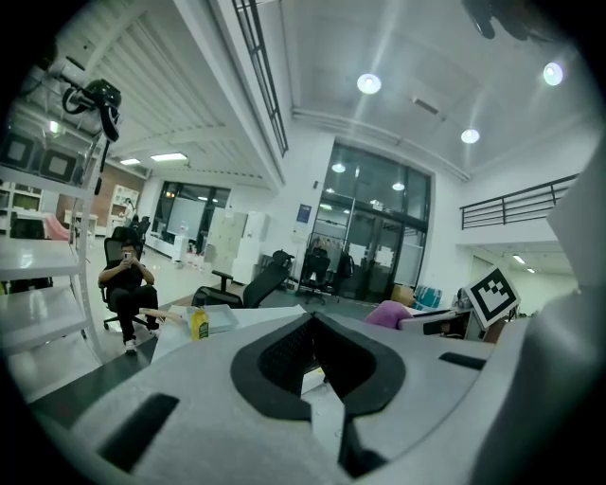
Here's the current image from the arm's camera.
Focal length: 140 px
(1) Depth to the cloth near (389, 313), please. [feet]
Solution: Around 0.7 feet.
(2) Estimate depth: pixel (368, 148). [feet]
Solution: 12.3 feet, roughly.
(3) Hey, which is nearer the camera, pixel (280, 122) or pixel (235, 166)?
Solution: Pretty sure it's pixel (280, 122).
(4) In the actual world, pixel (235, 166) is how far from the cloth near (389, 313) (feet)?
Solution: Somewhere around 13.0 feet.
